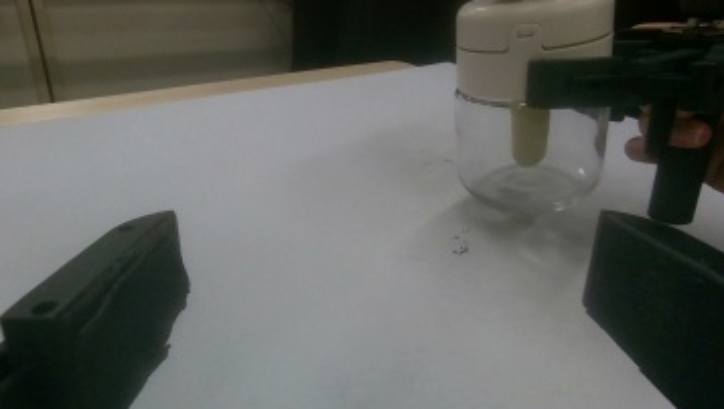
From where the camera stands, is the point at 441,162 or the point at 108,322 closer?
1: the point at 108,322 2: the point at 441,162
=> 1: the point at 108,322
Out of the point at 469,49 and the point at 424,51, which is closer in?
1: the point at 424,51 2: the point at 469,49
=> 2: the point at 469,49
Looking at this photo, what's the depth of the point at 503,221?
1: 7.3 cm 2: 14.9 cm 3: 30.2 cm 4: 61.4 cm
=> 3: 30.2 cm
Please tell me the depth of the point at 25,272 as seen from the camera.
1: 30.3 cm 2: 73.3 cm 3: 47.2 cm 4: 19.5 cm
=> 4: 19.5 cm
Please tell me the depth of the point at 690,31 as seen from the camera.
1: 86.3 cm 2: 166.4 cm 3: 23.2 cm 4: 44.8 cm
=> 3: 23.2 cm
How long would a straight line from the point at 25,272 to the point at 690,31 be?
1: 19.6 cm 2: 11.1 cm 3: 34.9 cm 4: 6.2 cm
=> 3: 34.9 cm
